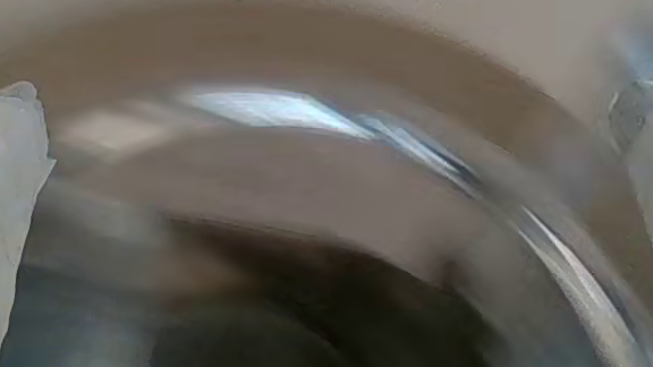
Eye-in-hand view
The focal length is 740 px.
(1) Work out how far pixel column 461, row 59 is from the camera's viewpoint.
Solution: Roughly 27.7 cm.
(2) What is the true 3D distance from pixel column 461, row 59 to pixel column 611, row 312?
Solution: Roughly 10.2 cm.
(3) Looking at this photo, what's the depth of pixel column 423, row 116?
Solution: Roughly 26.1 cm.
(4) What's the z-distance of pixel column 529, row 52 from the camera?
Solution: Roughly 28.6 cm.
